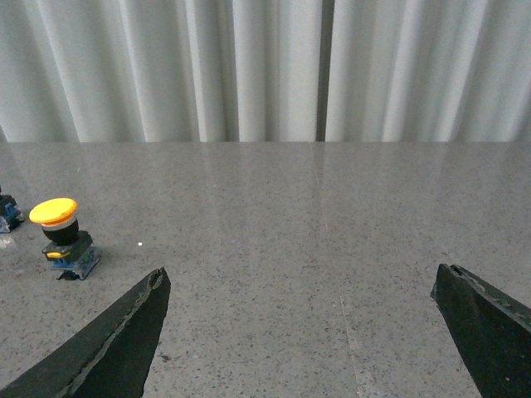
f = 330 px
The yellow button at column 62, row 237: still ahead of the fingertips after they advance 8 cm in the direction they face? Yes.
Does the yellow button at column 62, row 237 appear on the left or right relative to the tool tip? Left.
